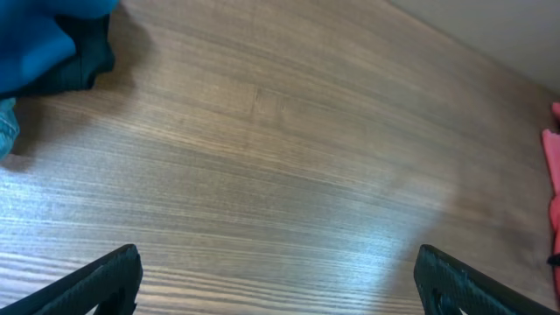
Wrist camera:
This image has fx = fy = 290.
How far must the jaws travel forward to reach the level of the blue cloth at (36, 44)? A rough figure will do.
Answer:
approximately 15 cm
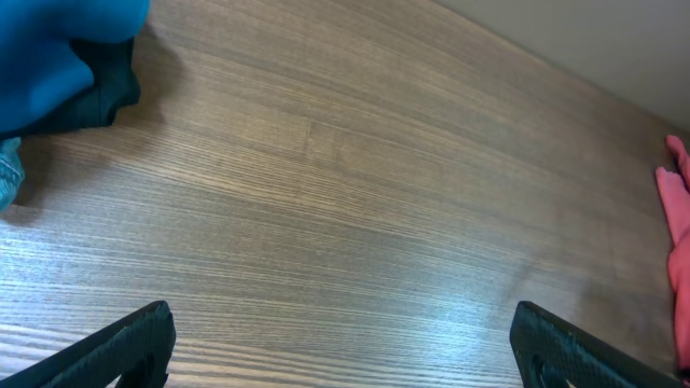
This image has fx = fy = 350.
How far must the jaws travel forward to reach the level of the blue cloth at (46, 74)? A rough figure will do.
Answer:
approximately 15 cm
